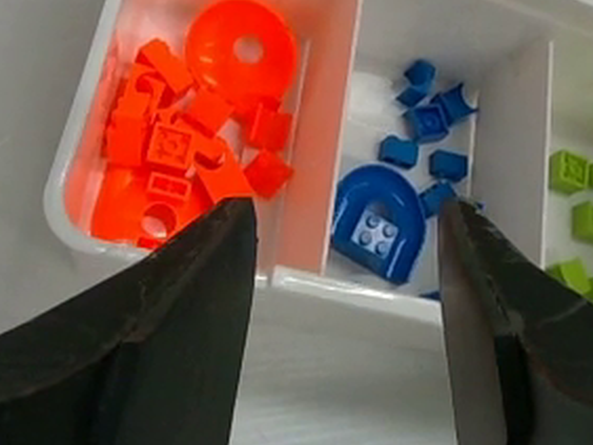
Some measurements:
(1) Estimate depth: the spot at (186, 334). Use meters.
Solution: I'd estimate 0.101 meters.
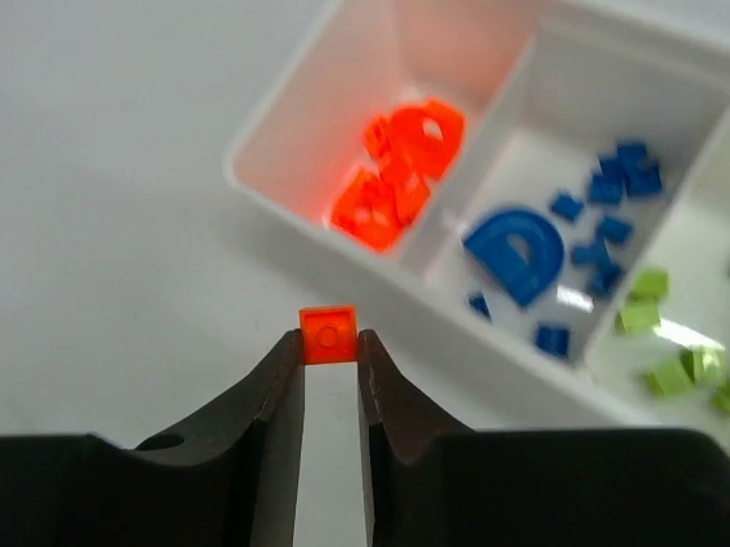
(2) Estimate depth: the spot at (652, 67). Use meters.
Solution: I'd estimate 0.215 meters.
